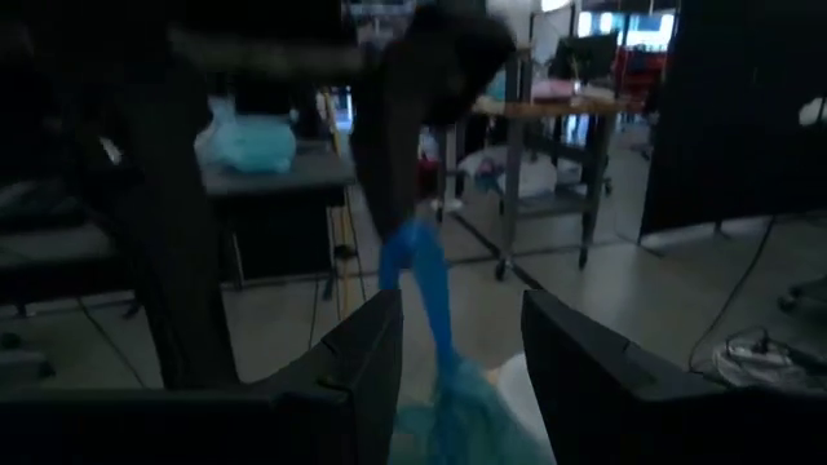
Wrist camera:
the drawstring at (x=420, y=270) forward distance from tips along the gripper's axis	3 cm
